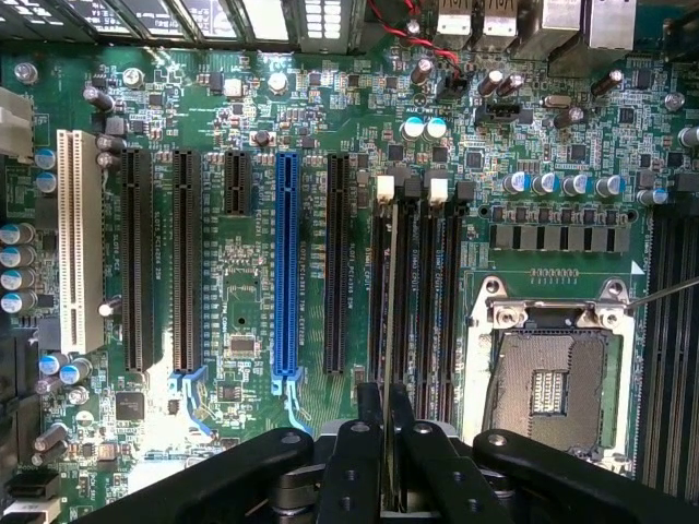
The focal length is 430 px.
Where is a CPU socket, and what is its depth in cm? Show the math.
Location: (553, 382)
Endpoints: (464, 361), (631, 369)
Span in the image = √((631 − 464)² + (369 − 361)²) = 167 px
Physical span ≈ 7.8 cm
Depth = focal length × physical span / span in the image = 430 × 7.8 / 167 = 20.1 cm
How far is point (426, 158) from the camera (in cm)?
18.1
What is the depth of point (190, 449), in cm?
18.5
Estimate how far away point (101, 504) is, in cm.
18.5
